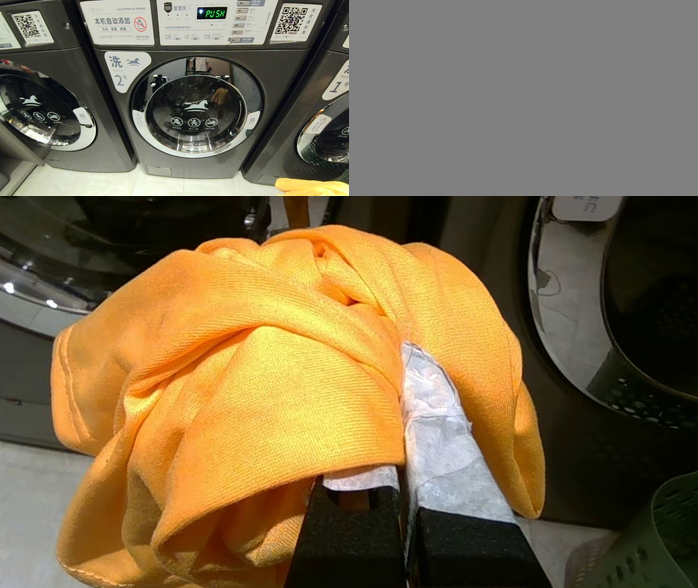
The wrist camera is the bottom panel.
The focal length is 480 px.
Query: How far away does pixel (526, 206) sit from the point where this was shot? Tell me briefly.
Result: 0.407 metres, roughly.
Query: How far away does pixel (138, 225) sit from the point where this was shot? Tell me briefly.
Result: 0.473 metres, roughly.
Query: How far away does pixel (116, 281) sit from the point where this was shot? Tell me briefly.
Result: 0.531 metres, roughly.
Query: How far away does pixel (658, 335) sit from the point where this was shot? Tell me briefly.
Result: 0.491 metres, roughly.
